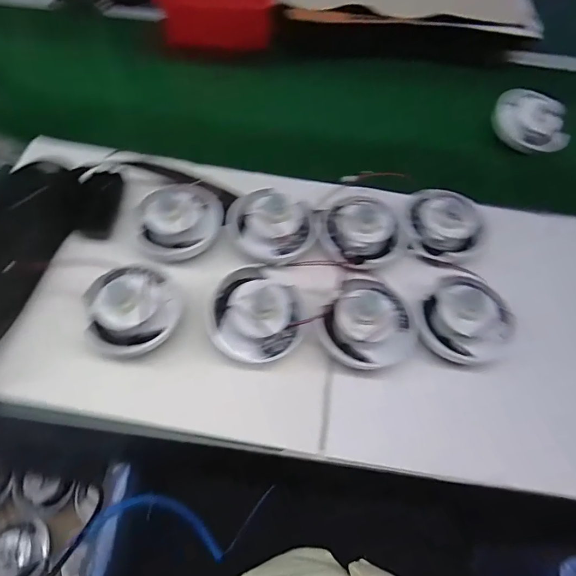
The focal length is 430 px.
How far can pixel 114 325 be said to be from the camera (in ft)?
1.509

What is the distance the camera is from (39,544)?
2.469 ft

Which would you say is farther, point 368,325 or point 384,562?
point 384,562

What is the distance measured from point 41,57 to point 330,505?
1.371 meters

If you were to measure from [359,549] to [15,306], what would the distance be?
49.4cm

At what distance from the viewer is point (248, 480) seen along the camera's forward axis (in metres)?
0.563

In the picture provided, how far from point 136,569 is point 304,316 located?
0.367 meters

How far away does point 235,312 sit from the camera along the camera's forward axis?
465 mm

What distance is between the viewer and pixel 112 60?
2.920ft

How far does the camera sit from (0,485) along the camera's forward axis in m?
0.769

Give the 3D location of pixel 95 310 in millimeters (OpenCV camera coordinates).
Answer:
(-208, 25, 466)

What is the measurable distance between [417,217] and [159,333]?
1.162 ft

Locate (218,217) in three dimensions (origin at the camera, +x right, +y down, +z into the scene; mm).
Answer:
(-89, -90, 552)

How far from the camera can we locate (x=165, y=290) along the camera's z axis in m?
0.486

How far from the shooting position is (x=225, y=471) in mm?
562

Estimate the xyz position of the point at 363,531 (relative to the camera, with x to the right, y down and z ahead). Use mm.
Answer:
(91, 297, 538)

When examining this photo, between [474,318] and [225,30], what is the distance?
25.80 inches

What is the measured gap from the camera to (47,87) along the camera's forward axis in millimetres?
1250

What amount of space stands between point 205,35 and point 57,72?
0.714 meters

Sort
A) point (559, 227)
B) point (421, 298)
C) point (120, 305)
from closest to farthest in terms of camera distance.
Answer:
point (120, 305) < point (421, 298) < point (559, 227)

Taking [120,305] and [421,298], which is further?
[421,298]

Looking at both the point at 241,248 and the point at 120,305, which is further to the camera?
the point at 241,248

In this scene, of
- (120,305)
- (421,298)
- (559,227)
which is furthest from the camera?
(559,227)
